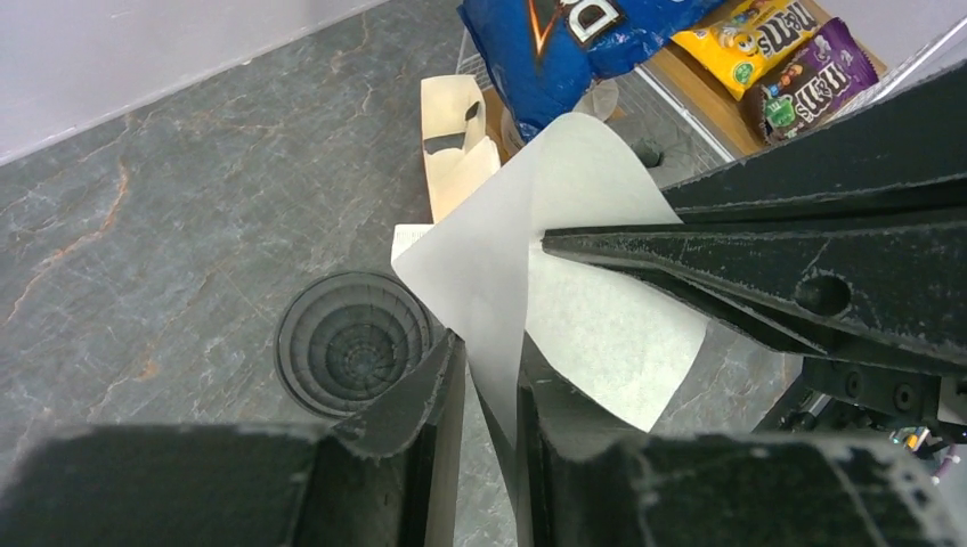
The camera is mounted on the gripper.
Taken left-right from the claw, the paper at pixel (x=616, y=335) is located 4 cm to the right.
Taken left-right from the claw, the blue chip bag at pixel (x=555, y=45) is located 5 cm to the right.
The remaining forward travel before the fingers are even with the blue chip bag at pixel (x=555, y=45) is 28 cm.
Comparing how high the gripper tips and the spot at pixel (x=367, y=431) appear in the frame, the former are higher.
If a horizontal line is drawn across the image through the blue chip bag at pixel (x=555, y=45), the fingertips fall below it.
